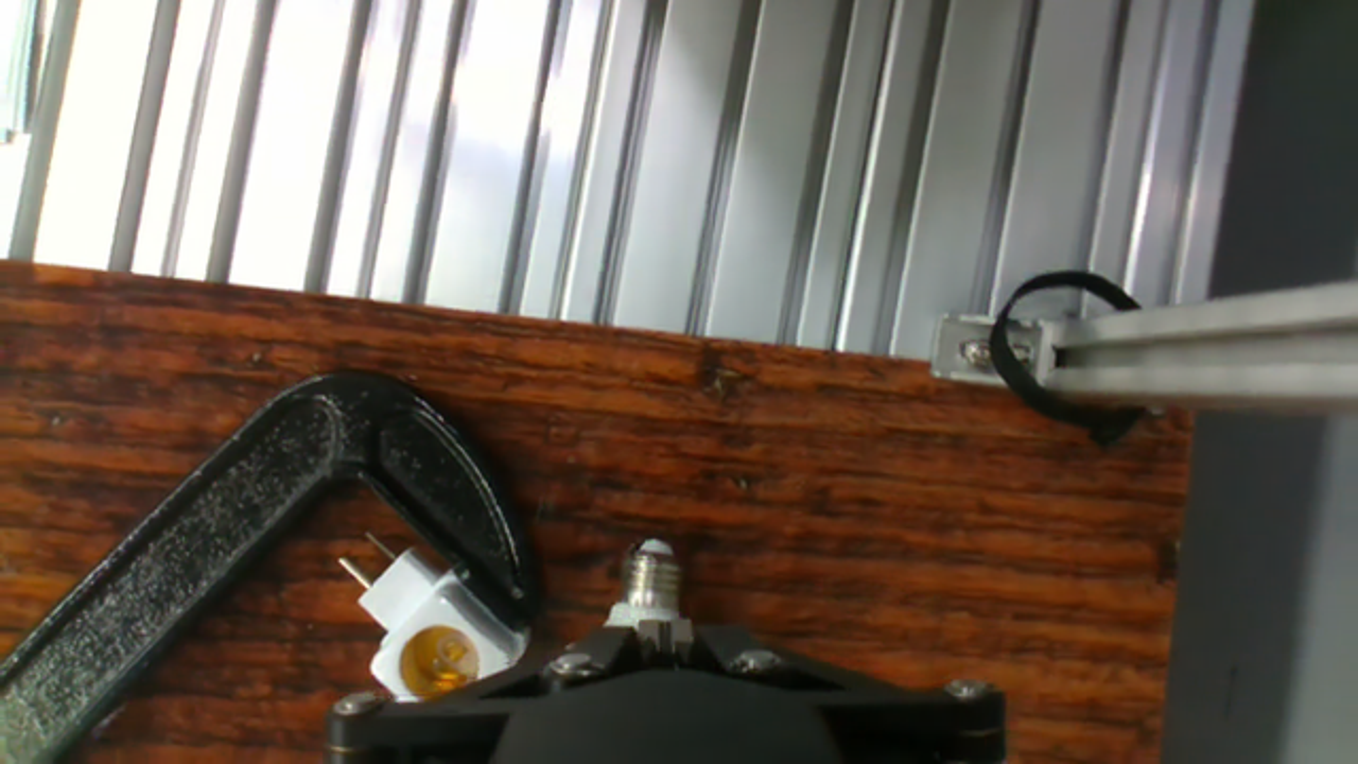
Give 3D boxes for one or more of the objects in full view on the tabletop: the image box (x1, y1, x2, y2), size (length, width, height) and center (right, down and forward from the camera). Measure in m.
white light socket adapter: [340, 537, 528, 702]; [0.074, 0.046, 0.042]; [-0.100, 0.094, 0.381] m

